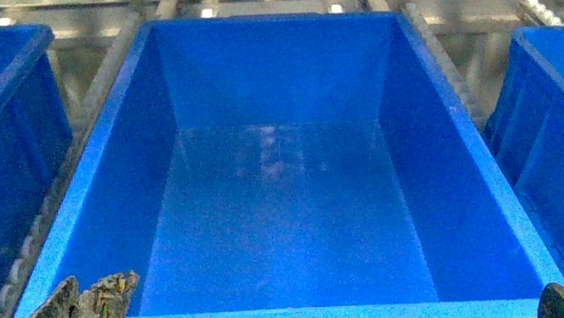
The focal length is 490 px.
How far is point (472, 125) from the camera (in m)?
0.47
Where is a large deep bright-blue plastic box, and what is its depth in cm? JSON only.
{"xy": [335, 250], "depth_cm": 57.0}
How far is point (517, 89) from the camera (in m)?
0.60
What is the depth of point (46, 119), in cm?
61.9
